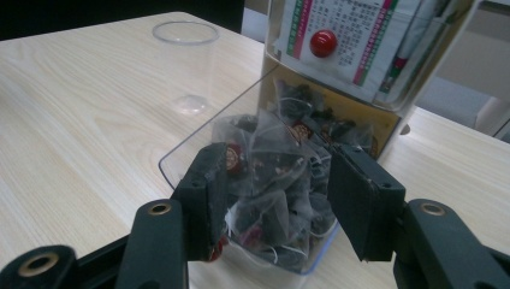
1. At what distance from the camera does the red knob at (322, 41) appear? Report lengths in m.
0.167 m
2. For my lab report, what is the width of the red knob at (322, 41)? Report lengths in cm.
1.7 cm
